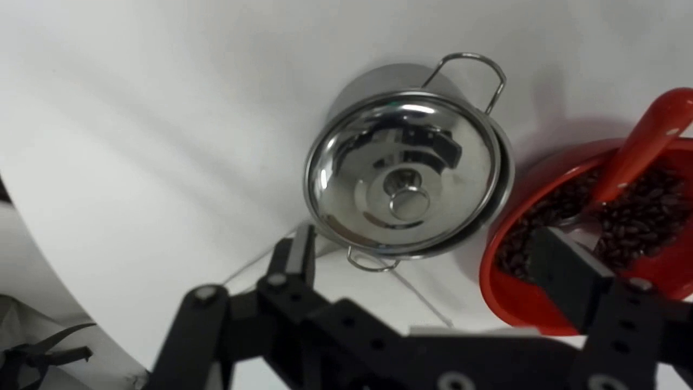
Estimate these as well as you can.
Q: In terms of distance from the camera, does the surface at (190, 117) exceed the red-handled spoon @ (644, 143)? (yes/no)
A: yes
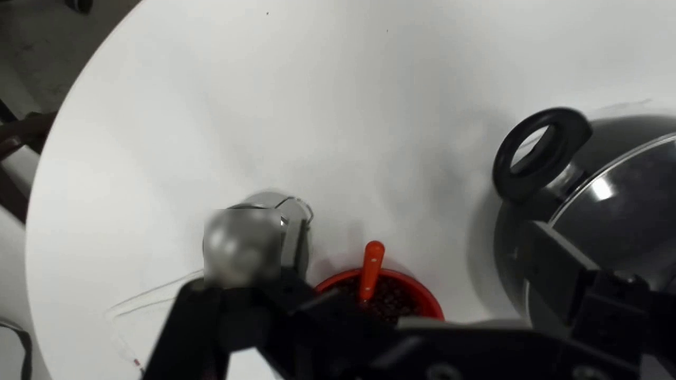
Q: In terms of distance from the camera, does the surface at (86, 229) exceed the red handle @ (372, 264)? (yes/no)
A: yes
